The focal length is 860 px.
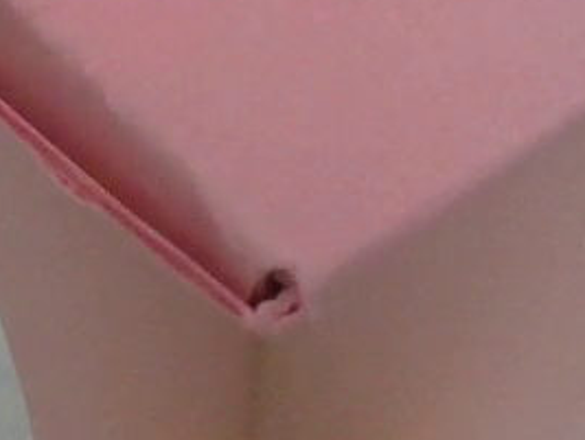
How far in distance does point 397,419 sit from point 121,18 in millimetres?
42

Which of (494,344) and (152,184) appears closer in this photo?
(152,184)

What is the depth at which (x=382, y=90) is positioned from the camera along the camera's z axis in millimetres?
65

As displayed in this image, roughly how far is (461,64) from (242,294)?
2.6 centimetres

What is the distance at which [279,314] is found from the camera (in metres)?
0.056

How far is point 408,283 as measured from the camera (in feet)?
0.208

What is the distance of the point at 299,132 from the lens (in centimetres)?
6.1

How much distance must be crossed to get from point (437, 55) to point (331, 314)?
0.91 inches

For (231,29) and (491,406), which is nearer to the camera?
(231,29)

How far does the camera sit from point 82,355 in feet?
0.272

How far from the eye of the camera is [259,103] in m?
0.062

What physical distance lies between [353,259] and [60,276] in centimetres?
3.2

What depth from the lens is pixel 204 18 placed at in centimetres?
6.6

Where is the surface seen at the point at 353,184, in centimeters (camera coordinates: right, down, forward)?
(0.4, -0.2, 5.9)

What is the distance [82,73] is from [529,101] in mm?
34

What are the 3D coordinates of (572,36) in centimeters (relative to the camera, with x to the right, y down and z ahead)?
(2.3, -1.5, 7.2)

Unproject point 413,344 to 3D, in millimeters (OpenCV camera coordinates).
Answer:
(10, 10, 71)

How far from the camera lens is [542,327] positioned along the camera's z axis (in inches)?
3.71

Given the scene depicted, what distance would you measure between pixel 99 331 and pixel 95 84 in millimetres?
25

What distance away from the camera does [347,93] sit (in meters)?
0.064
